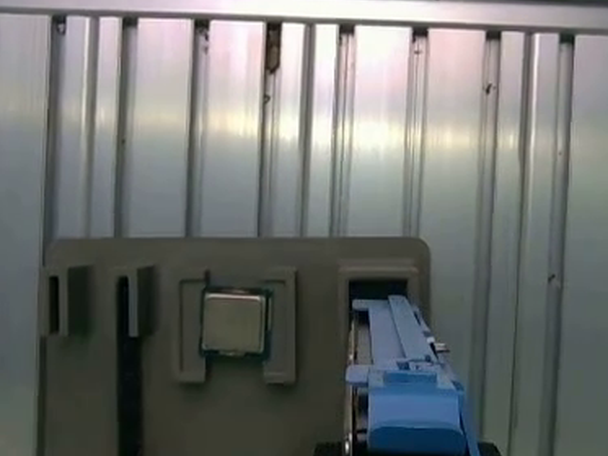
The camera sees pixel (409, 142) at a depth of 35 centimeters.
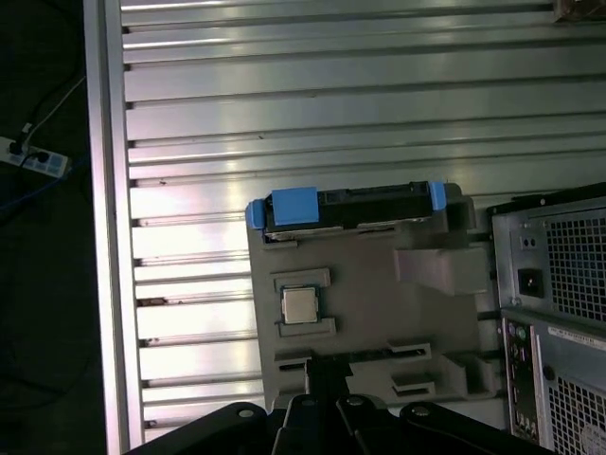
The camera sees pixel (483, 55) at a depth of 39 centimeters.
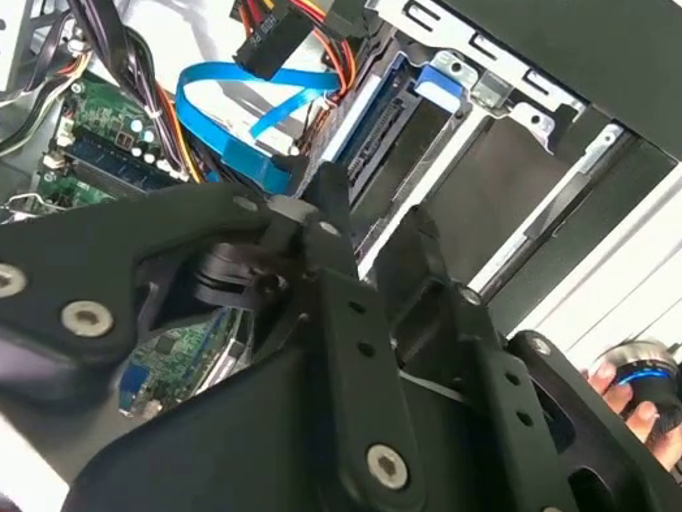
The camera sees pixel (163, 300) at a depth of 10 centimeters.
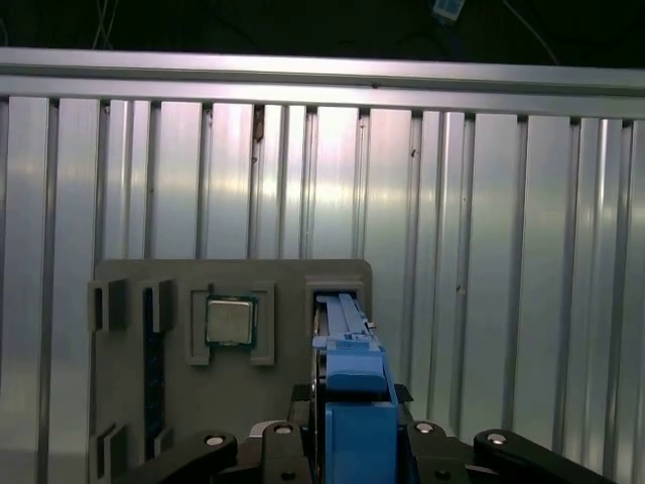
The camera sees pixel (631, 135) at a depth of 30 centimeters.
